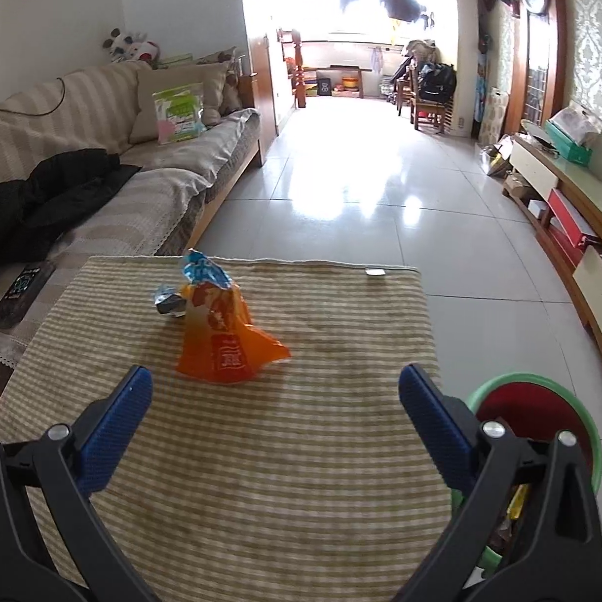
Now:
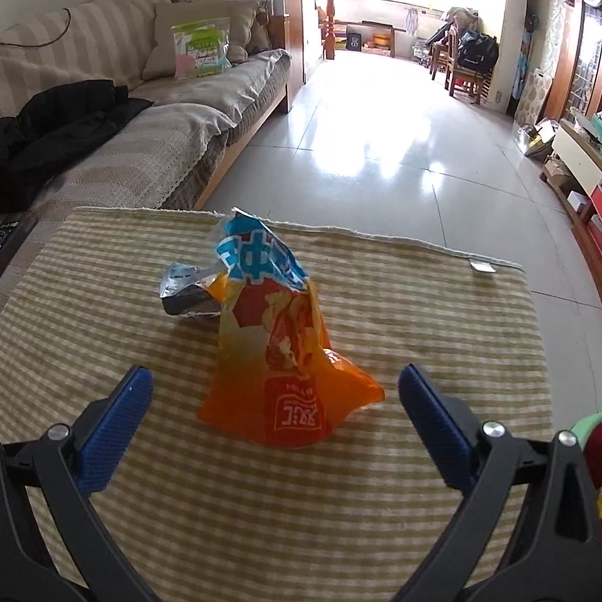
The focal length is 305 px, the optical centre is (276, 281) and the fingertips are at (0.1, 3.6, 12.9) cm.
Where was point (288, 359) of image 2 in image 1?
[220, 323]
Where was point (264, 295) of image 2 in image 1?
[205, 289]
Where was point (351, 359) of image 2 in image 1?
[269, 333]
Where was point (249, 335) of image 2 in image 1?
[199, 310]
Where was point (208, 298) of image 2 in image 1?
[181, 300]
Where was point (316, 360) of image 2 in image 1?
[238, 327]
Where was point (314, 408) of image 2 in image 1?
[238, 352]
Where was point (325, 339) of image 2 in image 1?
[248, 319]
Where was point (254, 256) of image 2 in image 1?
[200, 271]
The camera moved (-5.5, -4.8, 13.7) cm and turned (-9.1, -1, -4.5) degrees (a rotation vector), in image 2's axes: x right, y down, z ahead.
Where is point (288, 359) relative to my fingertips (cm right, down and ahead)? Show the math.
Same point in image 1: (220, 323)
Lens distortion: small
Without the rotation = (220, 323) rotated by (9.1, 1, 4.5) degrees = (225, 270)
Parallax in y = 270 - 359 = -89 px
Pixels from centre = 270 - 281 = -11 px
Depth = (focal length × move down - pixels from centre × move ahead) / parallax = (305 × (-4.8) - (-11) × 13.7) / (-89) = (-1464 - (-150.7)) / (-89) = -1313.3 / (-89) = 14.8 cm
Right of the camera = (x - centre x) × depth / focal length = (288 - 276) × 14.8 / 305 = 0.6 cm
Down from the camera = (y - centre y) × depth / focal length = (359 - 281) × 14.8 / 305 = 3.8 cm
Offset = (right, down, depth) - fingertips = (0.6, 3.8, 14.8) - (0.1, 3.6, 12.9) = (0.5, 0.2, 1.9) cm
If I closed now, would that point be between the fingertips? no
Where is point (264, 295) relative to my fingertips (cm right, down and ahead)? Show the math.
Same point in image 1: (205, 289)
Lens distortion: small
Without the rotation = (205, 289) rotated by (9.1, 1, 4.5) degrees = (211, 235)
Parallax in y = 235 - 295 = -60 px
Pixels from centre = 235 - 281 = -46 px
Depth = (focal length × move down - pixels from centre × move ahead) / parallax = (305 × (-4.8) - (-46) × 13.7) / (-60) = (-1464 - (-630.2)) / (-60) = -833.8 / (-60) = 13.9 cm
Right of the camera = (x - centre x) × depth / focal length = (264 - 276) × 13.9 / 305 = -0.5 cm
Down from the camera = (y - centre y) × depth / focal length = (295 - 281) × 13.9 / 305 = 0.6 cm
Offset = (right, down, depth) - fingertips = (-0.5, 0.6, 13.9) - (0.1, 3.6, 12.9) = (-0.6, -3.0, 1.0) cm
If I closed now, would that point be between the fingertips? no
